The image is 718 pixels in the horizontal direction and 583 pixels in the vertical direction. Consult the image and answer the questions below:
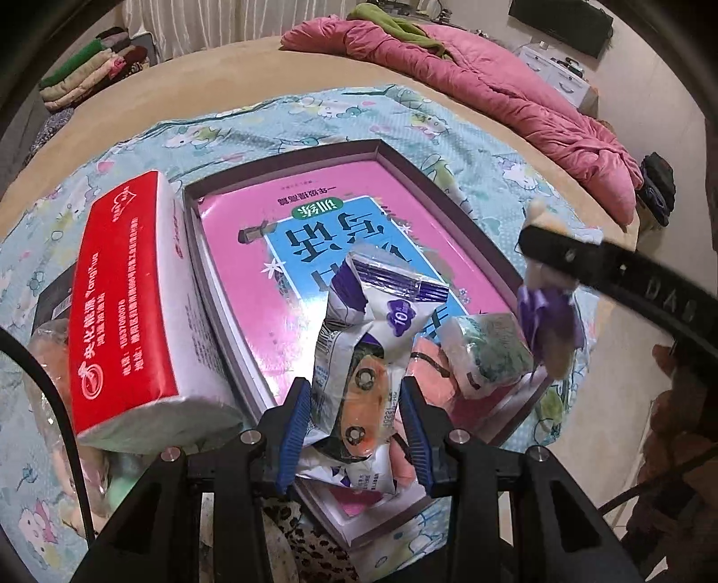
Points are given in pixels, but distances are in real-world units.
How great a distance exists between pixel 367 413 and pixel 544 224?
131mm

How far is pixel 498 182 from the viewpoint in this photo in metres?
0.317

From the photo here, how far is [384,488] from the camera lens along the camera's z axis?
0.340 feet

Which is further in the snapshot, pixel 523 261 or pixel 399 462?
pixel 523 261

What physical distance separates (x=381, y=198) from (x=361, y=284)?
0.187 meters

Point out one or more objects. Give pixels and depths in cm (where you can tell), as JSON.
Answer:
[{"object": "small wrapped tissue pack", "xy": [486, 350], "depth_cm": 15.5}, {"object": "shallow grey box", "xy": [287, 154], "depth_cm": 24.0}, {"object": "clear bag", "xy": [49, 350]}, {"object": "bear", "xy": [545, 309], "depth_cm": 10.7}]

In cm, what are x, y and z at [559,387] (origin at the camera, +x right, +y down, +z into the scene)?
(18.9, 6.9, 19.9)

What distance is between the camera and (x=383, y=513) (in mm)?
127

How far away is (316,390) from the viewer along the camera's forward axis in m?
0.112

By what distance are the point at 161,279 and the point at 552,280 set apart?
0.190m

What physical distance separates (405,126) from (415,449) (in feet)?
1.460

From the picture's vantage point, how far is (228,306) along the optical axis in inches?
7.27

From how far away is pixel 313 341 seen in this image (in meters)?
0.183

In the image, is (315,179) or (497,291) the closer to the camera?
(497,291)

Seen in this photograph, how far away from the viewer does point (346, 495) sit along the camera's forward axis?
0.135 meters

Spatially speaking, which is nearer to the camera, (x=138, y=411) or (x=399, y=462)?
(x=138, y=411)

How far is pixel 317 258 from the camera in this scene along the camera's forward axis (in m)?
0.215

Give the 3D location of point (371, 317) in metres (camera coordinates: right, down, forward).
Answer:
(0.006, 0.001, 0.102)
